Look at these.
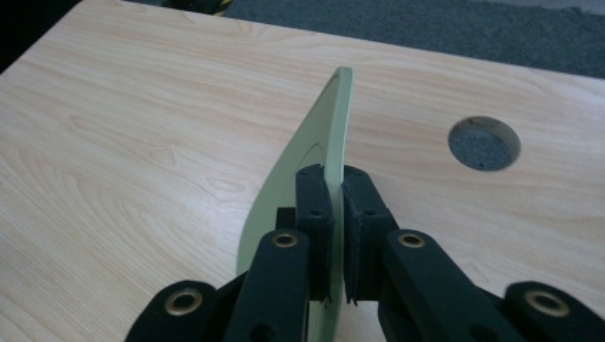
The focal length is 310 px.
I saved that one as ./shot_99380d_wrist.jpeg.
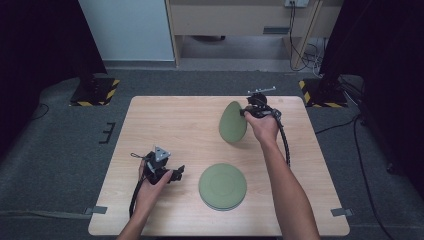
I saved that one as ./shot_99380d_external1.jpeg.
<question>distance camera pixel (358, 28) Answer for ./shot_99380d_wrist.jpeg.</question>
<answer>45.3 in</answer>
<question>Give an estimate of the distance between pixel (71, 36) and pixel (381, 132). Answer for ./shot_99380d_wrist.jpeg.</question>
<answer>16.5 in</answer>
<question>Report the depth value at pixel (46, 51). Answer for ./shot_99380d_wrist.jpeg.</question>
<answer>15.5 in</answer>
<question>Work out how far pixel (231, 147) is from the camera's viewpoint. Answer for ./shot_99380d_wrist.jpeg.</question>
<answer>10.7 in</answer>
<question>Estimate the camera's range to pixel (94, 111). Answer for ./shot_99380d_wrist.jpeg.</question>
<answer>12.8 in</answer>
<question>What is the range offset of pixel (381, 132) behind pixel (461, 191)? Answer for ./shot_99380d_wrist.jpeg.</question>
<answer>1.3 in</answer>
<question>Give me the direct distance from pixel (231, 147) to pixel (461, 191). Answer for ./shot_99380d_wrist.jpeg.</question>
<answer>7.3 in</answer>
